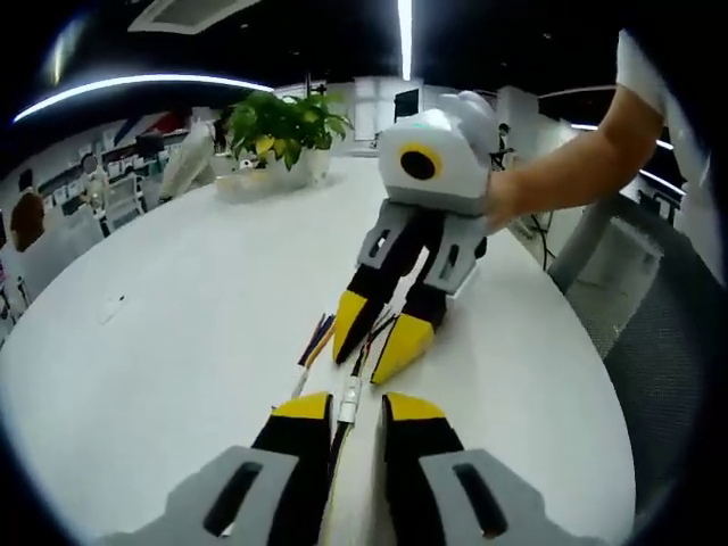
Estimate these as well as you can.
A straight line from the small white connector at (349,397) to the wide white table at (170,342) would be 172 mm long.
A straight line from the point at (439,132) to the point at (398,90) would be 5528 mm long.
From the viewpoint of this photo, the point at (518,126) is 3058 mm away.
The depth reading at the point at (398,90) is 3859 mm.
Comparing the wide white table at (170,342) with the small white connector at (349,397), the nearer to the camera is the small white connector.
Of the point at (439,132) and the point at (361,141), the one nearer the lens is the point at (439,132).
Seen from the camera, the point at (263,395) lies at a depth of 139 mm.
